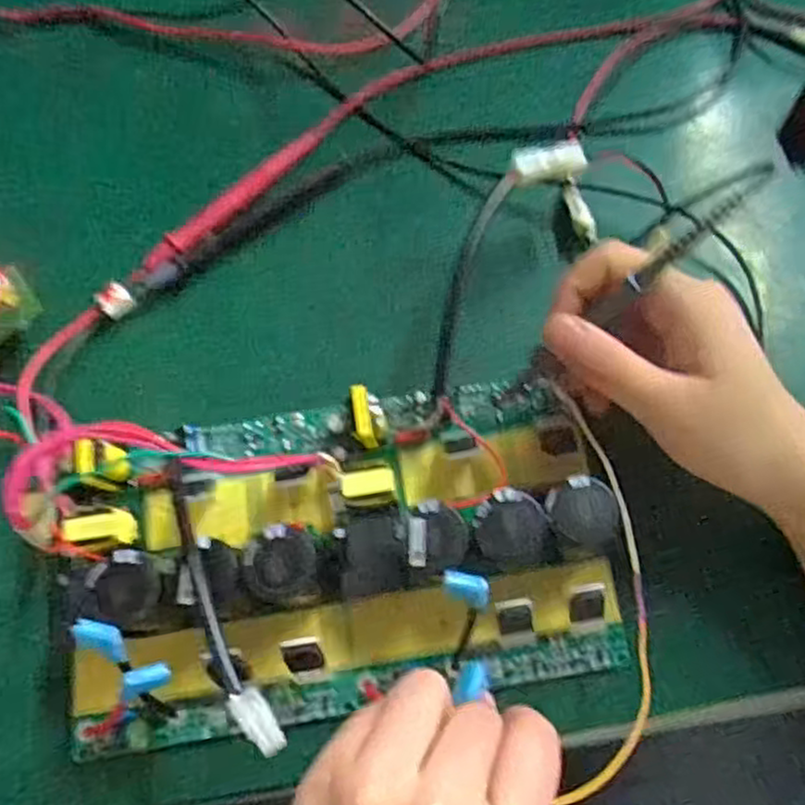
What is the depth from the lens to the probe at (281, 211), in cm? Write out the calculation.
Edges: (142, 290), (387, 146)
Real span across the view ≈ 15.2 cm
Span in pixels = √((387 − 142)² + (290 − 146)²) = 284 px
Focal length ≈ 730 px
Depth = focal length × real span / span in pixels = 730 × 15.2 / 284 = 39.1 cm
